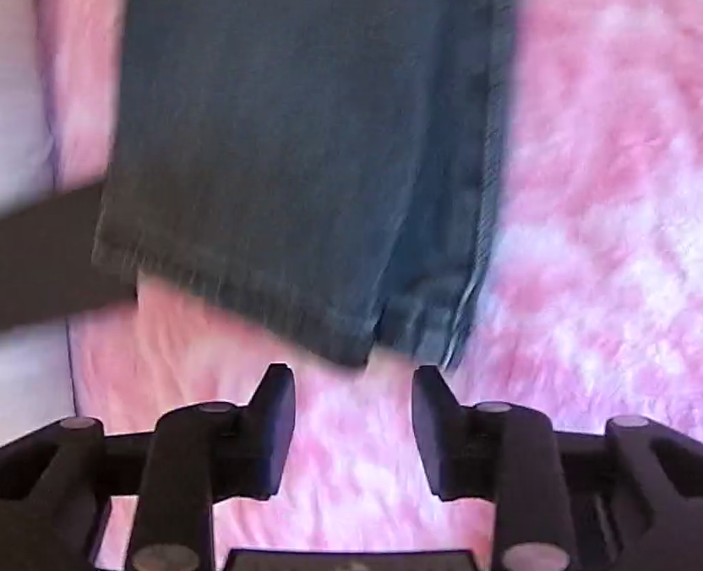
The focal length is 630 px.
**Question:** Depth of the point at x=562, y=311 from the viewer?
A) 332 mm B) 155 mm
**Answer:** B) 155 mm

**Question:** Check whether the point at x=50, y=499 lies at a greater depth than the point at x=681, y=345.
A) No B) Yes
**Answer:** A) No

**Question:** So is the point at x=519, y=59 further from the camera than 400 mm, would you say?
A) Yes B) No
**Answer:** B) No

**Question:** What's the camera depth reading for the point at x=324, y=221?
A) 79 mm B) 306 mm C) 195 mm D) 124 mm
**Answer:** C) 195 mm

